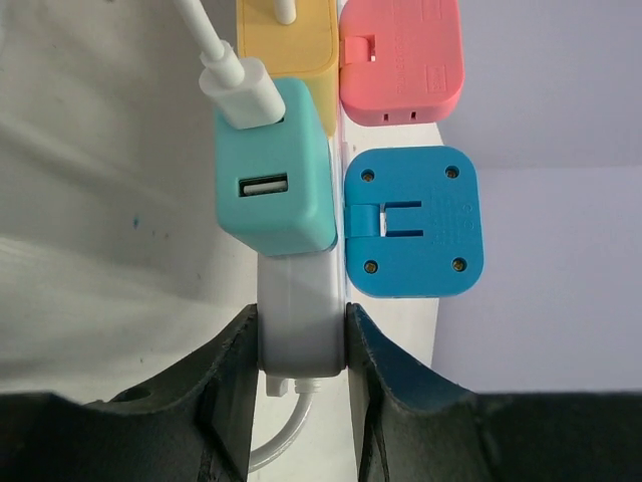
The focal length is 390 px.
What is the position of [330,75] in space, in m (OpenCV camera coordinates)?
(0.001, -0.054, 0.126)

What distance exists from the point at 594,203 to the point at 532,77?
37.4 centimetres

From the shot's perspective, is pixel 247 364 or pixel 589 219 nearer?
pixel 247 364

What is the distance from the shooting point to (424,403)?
64 mm

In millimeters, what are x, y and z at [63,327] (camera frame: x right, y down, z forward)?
(-100, 32, 146)

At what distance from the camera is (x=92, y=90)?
0.493 ft

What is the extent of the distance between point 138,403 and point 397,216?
0.387 ft

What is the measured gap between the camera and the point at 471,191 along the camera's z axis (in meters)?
0.159

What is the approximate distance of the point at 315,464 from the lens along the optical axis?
1.129 feet

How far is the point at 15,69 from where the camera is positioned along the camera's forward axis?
0.128 metres

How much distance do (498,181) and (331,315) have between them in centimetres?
88.6

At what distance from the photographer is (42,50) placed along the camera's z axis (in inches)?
5.28

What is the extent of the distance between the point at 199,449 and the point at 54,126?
0.129 metres

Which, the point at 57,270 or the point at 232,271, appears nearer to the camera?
the point at 57,270

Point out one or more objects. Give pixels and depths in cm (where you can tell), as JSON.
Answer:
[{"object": "teal plug", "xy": [276, 186], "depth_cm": 10.2}, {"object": "blue plug", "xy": [411, 222], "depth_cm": 15.9}, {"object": "pink plug", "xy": [401, 60], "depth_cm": 16.5}, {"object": "yellow plug", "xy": [287, 35], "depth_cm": 12.5}, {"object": "white cable", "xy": [233, 76]}, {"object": "thin white cord", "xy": [283, 436]}]

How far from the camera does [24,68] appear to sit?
130 mm

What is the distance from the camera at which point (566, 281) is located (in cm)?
80.1

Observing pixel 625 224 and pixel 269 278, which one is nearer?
pixel 269 278
